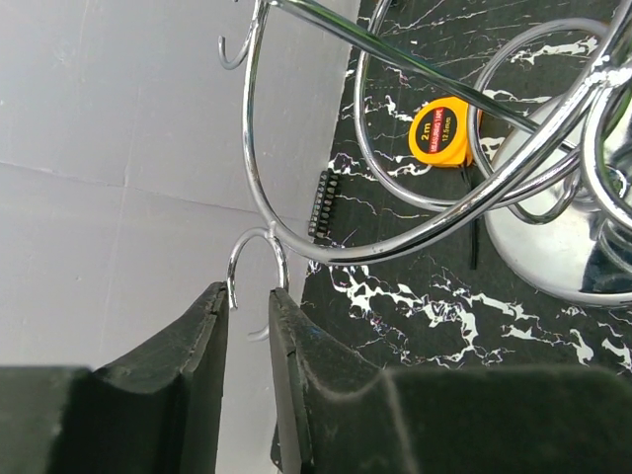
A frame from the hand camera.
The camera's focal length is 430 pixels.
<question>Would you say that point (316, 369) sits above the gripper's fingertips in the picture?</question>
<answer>no</answer>
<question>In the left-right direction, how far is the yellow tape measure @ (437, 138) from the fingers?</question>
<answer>right 15.7 centimeters</answer>
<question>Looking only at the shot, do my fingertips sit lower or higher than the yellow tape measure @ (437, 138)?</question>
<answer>lower</answer>
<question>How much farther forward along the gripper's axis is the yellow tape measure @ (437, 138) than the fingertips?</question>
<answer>21.3 centimeters</answer>
